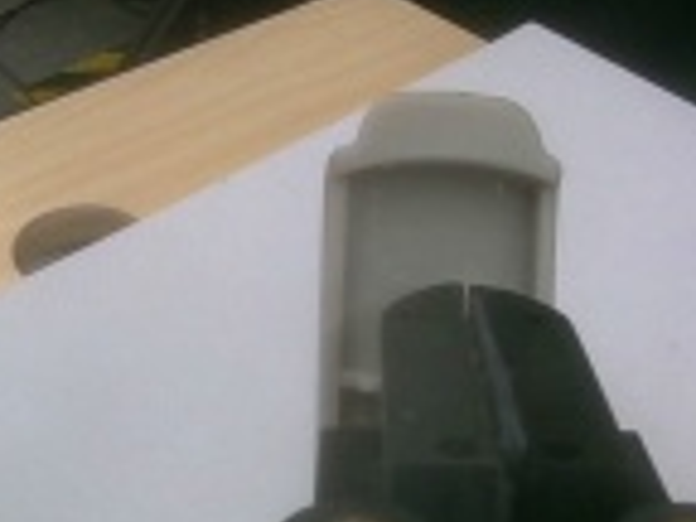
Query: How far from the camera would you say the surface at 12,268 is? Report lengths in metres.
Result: Approx. 0.377 metres.
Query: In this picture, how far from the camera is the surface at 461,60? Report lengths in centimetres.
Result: Approx. 48.3 centimetres.
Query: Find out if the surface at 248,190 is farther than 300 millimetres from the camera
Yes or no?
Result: Yes.
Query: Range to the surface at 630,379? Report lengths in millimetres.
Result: Approx. 340 millimetres.
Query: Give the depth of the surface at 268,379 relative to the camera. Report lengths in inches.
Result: Approx. 12.6 inches.
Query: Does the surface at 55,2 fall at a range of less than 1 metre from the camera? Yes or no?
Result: No.
